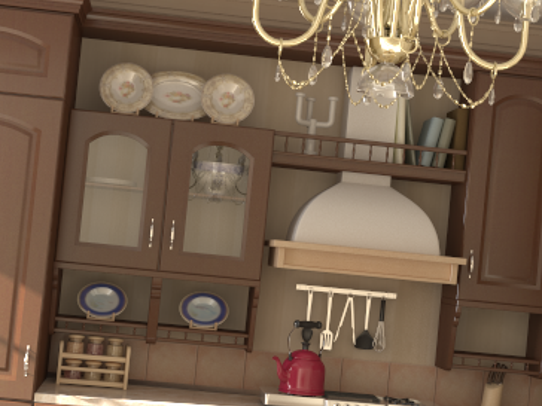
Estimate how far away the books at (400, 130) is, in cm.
545.1
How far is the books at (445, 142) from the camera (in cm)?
545.6
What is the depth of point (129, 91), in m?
5.249
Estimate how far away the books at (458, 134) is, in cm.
546.5
